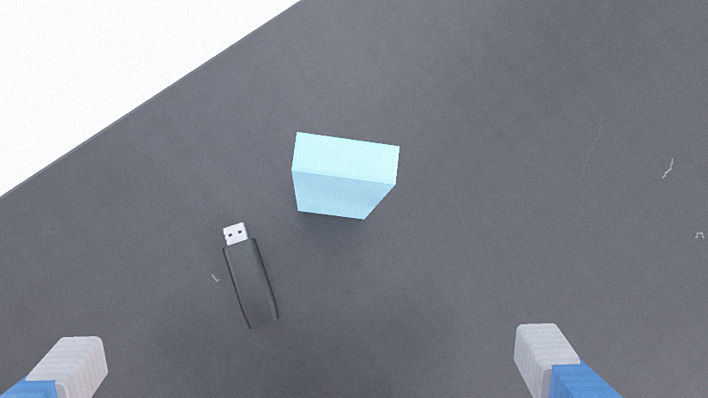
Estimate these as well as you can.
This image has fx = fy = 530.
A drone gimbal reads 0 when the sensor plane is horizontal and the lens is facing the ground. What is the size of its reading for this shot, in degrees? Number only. 10
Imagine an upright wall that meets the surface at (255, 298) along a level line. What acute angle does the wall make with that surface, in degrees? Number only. 90
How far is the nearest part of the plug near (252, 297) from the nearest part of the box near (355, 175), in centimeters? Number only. 1.9
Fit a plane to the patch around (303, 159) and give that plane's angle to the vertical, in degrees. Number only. 90
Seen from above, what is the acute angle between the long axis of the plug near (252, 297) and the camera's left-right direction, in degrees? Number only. 71
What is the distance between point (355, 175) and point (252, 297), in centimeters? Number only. 8.4
